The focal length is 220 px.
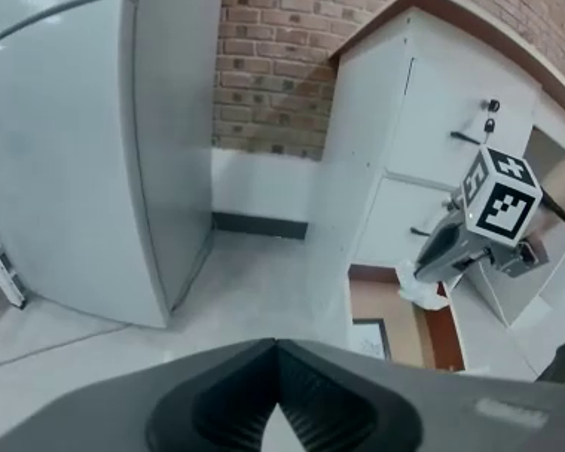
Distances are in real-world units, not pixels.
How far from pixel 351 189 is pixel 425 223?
165 millimetres

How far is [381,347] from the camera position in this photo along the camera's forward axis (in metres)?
0.469

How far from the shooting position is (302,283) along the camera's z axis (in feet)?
2.498

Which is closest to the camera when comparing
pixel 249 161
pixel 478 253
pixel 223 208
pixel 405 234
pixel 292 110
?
pixel 478 253

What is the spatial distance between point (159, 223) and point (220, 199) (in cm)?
49.6

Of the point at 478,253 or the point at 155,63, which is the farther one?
the point at 155,63

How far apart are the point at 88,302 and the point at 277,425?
53.2cm

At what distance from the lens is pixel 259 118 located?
0.800m

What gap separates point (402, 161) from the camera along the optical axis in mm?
335

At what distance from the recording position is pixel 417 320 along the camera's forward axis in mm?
529

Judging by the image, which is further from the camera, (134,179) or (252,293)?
(252,293)

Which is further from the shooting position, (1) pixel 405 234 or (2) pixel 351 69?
(2) pixel 351 69

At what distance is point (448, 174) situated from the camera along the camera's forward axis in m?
0.339

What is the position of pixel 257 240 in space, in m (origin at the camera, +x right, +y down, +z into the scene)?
(-0.105, 0.061, 0.954)

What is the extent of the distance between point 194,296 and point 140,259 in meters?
0.313

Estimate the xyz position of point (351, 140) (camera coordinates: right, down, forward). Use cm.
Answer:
(16.1, -19.8, 49.1)

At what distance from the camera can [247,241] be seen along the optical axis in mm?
931

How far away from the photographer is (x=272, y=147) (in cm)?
85.7

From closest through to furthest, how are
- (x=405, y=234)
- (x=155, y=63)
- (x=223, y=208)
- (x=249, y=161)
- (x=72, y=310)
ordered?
(x=155, y=63), (x=405, y=234), (x=72, y=310), (x=249, y=161), (x=223, y=208)

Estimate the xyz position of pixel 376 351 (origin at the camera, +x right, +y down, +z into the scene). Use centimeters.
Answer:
(22.1, 29.0, 46.0)

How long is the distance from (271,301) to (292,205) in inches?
16.53

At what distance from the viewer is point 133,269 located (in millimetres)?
379

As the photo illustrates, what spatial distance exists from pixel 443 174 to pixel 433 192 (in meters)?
0.037
